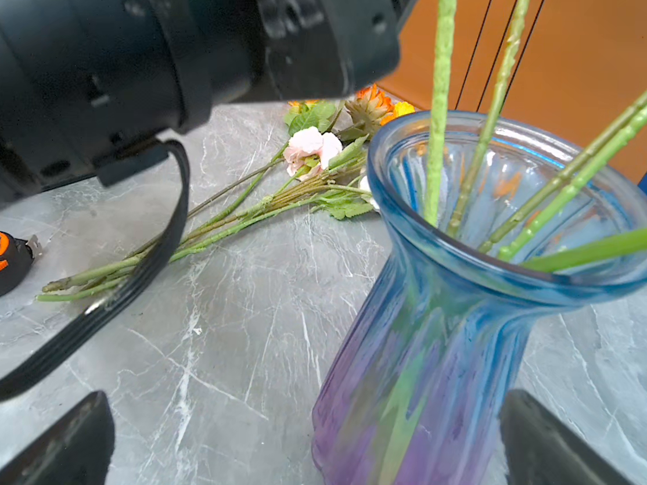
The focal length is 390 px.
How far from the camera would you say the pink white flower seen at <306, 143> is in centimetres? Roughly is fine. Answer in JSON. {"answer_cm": 48}
